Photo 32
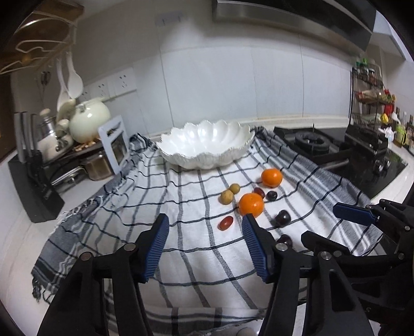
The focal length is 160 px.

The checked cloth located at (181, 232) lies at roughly 25.4 cm from the camera.
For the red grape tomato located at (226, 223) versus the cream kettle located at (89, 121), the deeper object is the cream kettle.
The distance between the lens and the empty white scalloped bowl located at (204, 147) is 51.7 cm.
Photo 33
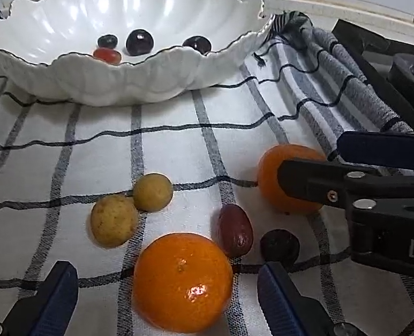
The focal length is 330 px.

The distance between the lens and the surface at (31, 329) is 7.0 cm.
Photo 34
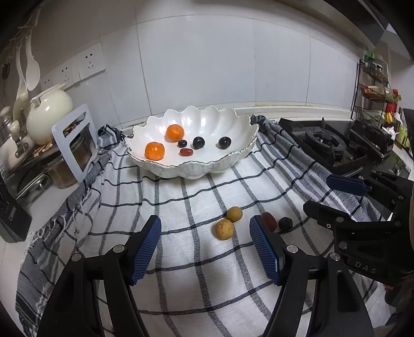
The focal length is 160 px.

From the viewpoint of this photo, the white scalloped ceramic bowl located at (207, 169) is 24.3 cm away.
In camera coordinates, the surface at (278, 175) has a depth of 28.7 cm.
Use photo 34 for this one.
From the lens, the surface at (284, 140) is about 31.4 cm away.
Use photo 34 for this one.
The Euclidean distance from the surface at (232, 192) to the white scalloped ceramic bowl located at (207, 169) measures 6.2 cm.
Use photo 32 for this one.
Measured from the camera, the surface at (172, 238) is 24.7 cm away.
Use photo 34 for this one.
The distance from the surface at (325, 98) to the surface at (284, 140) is 49.4 cm.
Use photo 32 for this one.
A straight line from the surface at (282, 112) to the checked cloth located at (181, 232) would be 63.2 cm long.
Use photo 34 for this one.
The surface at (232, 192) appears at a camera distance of 26.6 cm.
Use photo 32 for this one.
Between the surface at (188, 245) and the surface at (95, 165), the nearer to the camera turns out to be the surface at (188, 245).
